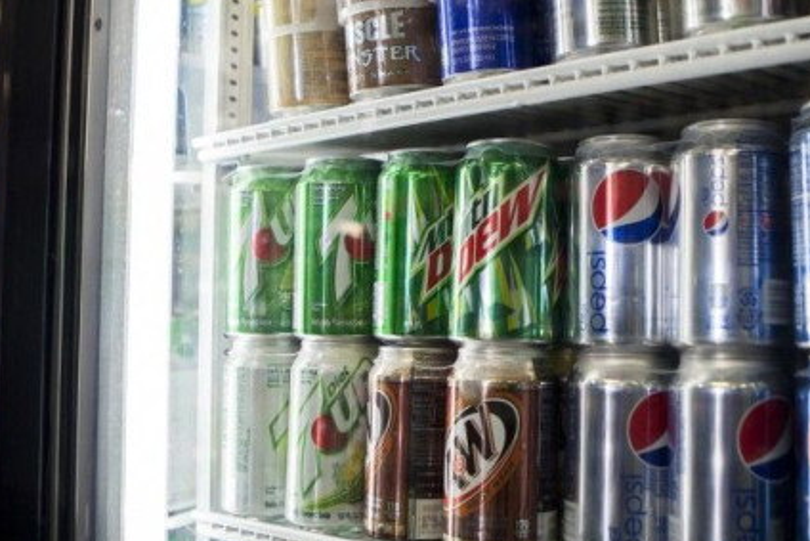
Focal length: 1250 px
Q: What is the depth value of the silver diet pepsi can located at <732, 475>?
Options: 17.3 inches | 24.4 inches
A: 24.4 inches
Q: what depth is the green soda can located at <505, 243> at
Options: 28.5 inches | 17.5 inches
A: 28.5 inches
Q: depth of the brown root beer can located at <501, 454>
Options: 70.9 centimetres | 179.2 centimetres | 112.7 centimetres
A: 70.9 centimetres
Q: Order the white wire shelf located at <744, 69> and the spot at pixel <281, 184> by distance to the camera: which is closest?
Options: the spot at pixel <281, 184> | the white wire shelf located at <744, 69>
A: the white wire shelf located at <744, 69>
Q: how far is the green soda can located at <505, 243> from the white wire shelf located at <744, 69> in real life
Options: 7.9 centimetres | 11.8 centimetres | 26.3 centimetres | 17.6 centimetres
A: 17.6 centimetres
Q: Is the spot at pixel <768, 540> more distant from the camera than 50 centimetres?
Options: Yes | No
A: Yes
